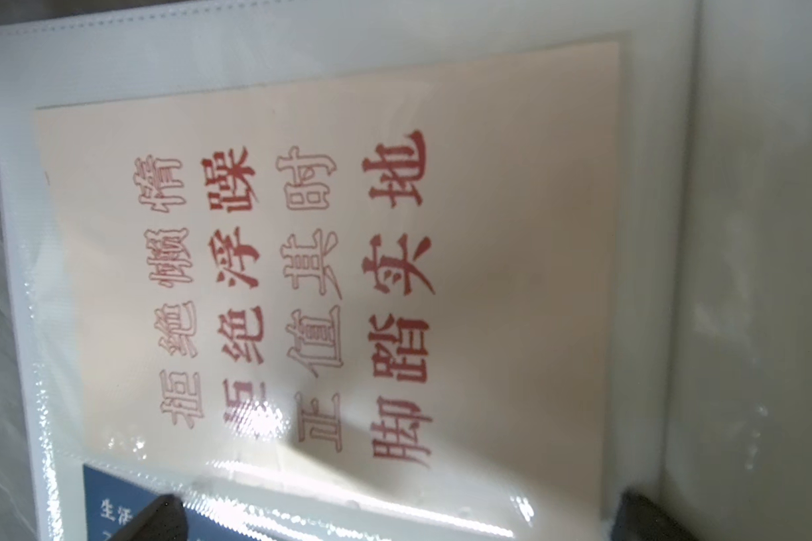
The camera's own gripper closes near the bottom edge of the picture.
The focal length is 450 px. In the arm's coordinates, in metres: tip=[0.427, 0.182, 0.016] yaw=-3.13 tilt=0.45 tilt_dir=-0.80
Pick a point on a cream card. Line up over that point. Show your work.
Cream card: at (338, 249)
Where the gripper would land: (408, 508)
Error right in the picture ≈ -0.014 m
Error up in the picture ≈ 0.054 m
Picture right, in the arm's axes = (cos(yaw), sin(yaw)) = (cos(-3.13), sin(-3.13)) = (-1.000, -0.012)
Picture up, in the arm's axes = (-sin(yaw), cos(yaw)) = (0.012, -1.000)
Move = error right · picture right + error up · picture up = -0.014 · (-1.000, -0.012) + 0.054 · (0.012, -1.000) = (0.015, -0.054) m
New position = tip + move = (0.427, 0.182) + (0.015, -0.054) = (0.442, 0.128) m
Length of the move = √(0.015² + (-0.054)²) = 0.056 m
Already lined up (within 0.02 m)? 0.056 ≥ 0.02, so no
